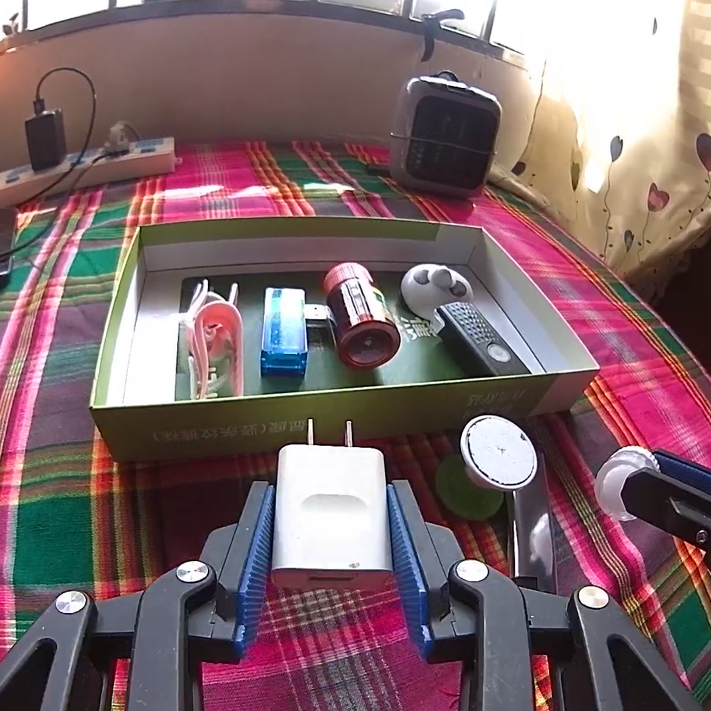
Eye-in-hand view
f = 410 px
At a constant speed, which of the black remote or the black adapter would the camera reach sooner if heading straight for it?
the black remote
Comparing closeness to the camera, which of these claims is a mistake: the black adapter is nearer or the white charger is nearer?
the black adapter is nearer
If the black adapter started tipping sideways toward the white charger, which side of the black adapter, right or left as the camera sees it, would need a brace?
right
The gripper is over the white charger and must go to the black adapter. Which way across the image should it move, right or left?
left
With a depth crop keeping only points farther than some threshold, which of the black remote or the white charger could be kept while the other is removed?
the black remote
